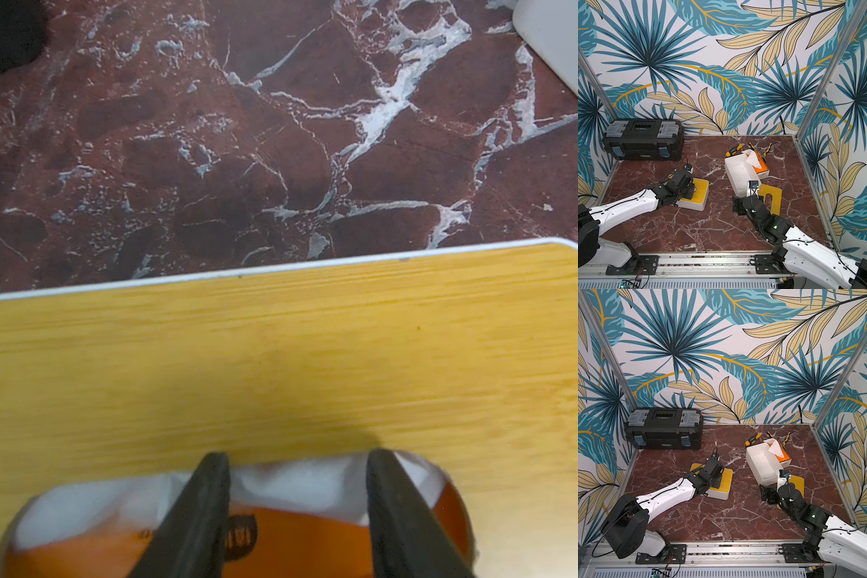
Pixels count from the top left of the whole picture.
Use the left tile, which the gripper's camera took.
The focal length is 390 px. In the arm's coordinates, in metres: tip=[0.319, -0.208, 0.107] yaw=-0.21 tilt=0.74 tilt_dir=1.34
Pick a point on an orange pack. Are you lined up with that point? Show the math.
Orange pack: at (284, 555)
Going straight down, the gripper lands at: (298, 465)
Offset right in the picture ≈ -0.003 m
Offset up in the picture ≈ -0.021 m
Picture right, in the arm's axes = (cos(yaw), sin(yaw)) = (cos(-0.21), sin(-0.21)) = (0.978, -0.208)
Picture up, in the arm's axes = (-sin(yaw), cos(yaw)) = (0.208, 0.978)
Move = offset right · picture right + offset up · picture up = -0.003 · (0.978, -0.208) + (-0.021) · (0.208, 0.978) = (-0.007, -0.020) m
Target = tip + move = (0.319, -0.208) + (-0.007, -0.020) = (0.312, -0.228) m
Distance to move = √((-0.007)² + (-0.020)²) = 0.021 m
Lined up (within 0.02 m)? 0.021 ≥ 0.02, so no
